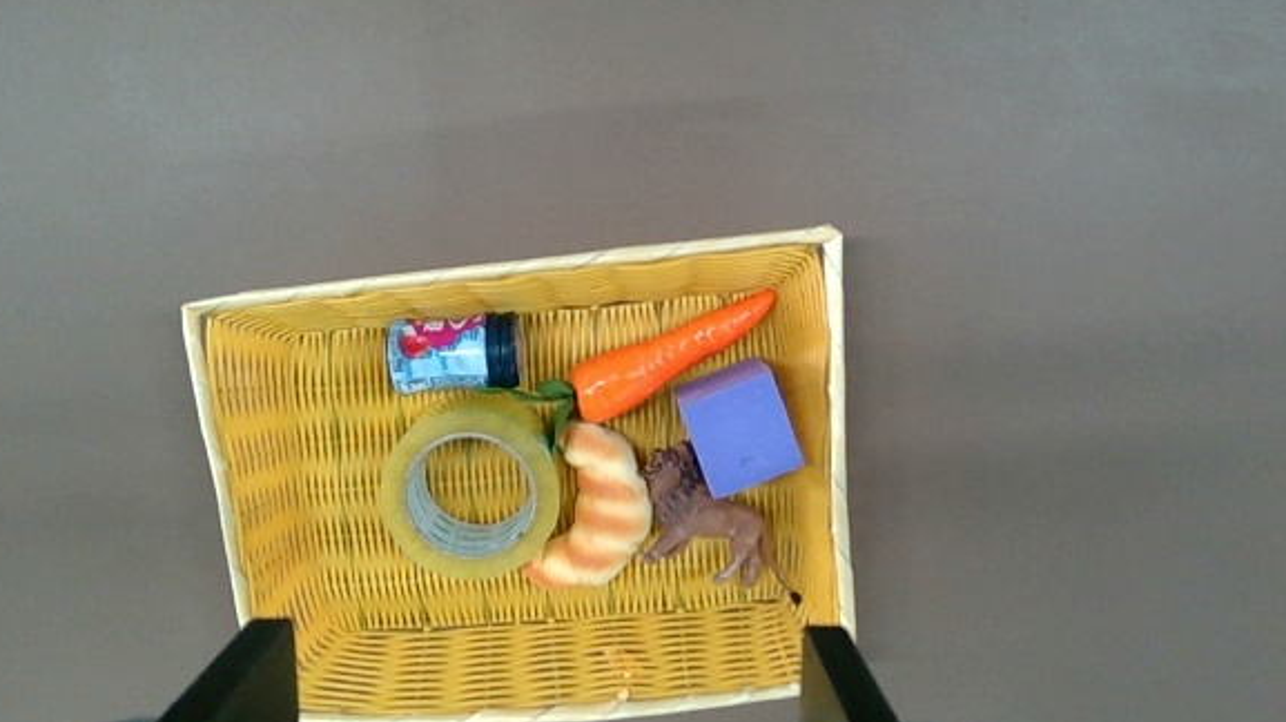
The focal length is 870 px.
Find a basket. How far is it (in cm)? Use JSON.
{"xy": [402, 645], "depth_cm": 59.3}
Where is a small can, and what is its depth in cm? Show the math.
Position in the image: (433, 355)
Edges: (388, 357), (521, 349)
Size in the image = sqrt((521 - 388)^2 + (357 - 349)^2) = 133 px
Real size: about 8.2 cm
Distance from the camera = focal length * real size / size in the image = 870 * 8.2 / 133 = 53.6 cm
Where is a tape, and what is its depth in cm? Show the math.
Position in the image: (446, 544)
Edges: (469, 399), (469, 578)
Size in the image = 578 - 399 = 179 px
Real size: about 11.5 cm
Distance from the camera = focal length * real size / size in the image = 870 * 11.5 / 179 = 55.9 cm
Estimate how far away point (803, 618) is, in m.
0.57
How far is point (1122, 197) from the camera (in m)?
0.55
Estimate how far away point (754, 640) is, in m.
0.57
